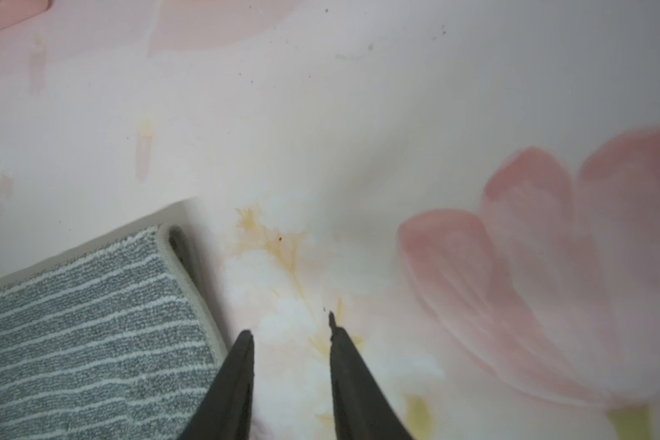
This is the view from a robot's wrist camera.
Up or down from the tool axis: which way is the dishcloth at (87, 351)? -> down
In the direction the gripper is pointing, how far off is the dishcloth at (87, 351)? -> 2.1 in
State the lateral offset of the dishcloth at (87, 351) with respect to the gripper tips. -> 5.2 in left
